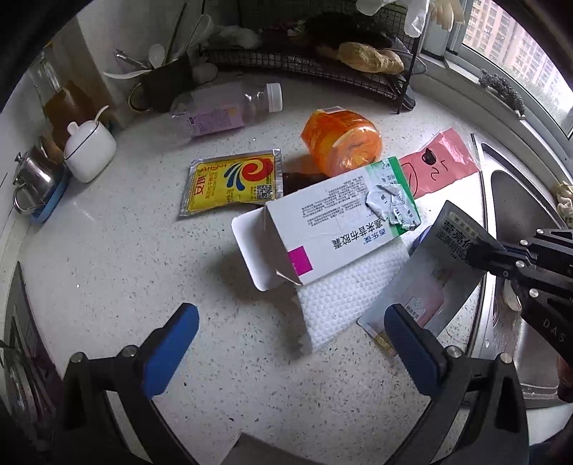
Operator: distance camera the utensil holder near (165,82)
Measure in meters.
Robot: Looking through the camera, the utensil holder near (165,82) is about 0.227 meters away.
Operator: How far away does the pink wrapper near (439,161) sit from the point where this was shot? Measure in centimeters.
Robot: The pink wrapper near (439,161) sits 15.6 centimeters from the camera.
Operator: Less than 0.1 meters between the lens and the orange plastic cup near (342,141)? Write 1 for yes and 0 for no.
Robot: 0
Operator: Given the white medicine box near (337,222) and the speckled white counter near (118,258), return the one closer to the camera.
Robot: Out of the white medicine box near (337,222) and the speckled white counter near (118,258), closest to the camera is the white medicine box.
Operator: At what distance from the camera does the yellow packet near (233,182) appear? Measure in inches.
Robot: The distance between the lens and the yellow packet near (233,182) is 7.7 inches.
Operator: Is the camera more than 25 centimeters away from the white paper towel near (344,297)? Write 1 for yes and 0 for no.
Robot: 0
